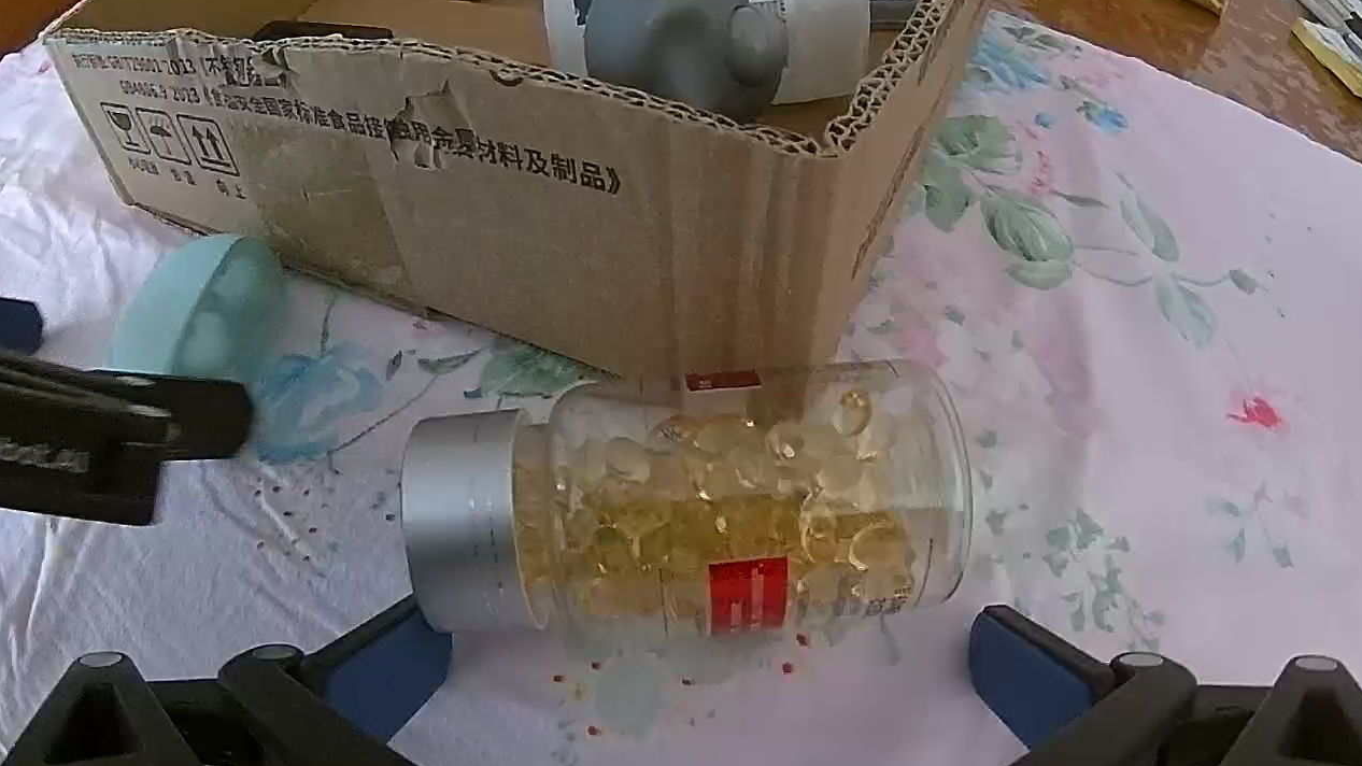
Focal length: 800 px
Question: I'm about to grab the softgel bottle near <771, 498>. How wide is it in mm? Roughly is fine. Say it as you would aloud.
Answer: forty-four millimetres

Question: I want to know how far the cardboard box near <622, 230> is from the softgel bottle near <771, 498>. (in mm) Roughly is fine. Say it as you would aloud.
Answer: fifty-three millimetres

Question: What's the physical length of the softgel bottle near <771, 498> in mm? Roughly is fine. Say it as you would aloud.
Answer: ninety-five millimetres

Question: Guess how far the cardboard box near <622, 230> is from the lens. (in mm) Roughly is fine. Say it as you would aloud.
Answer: one hundred thirty-seven millimetres

